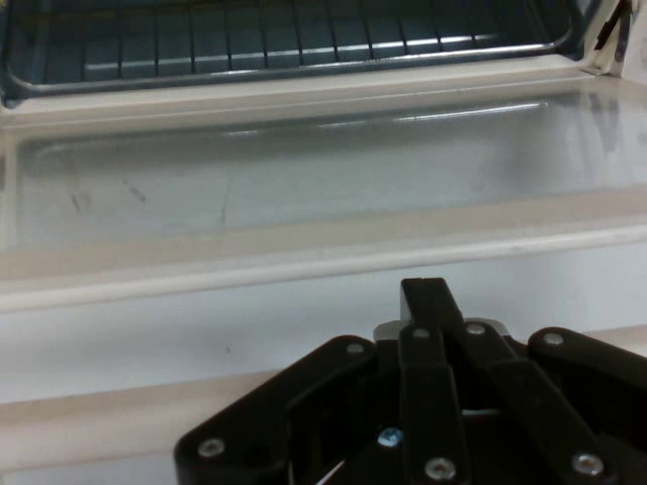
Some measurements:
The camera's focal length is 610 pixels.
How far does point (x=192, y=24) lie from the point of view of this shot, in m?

0.460 m

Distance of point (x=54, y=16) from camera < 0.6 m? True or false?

true

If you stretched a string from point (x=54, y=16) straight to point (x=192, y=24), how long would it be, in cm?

9.8 cm

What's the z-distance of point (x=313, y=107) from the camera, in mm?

424 mm

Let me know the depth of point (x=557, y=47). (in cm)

42.8 cm

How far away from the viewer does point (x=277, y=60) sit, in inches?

17.8 in

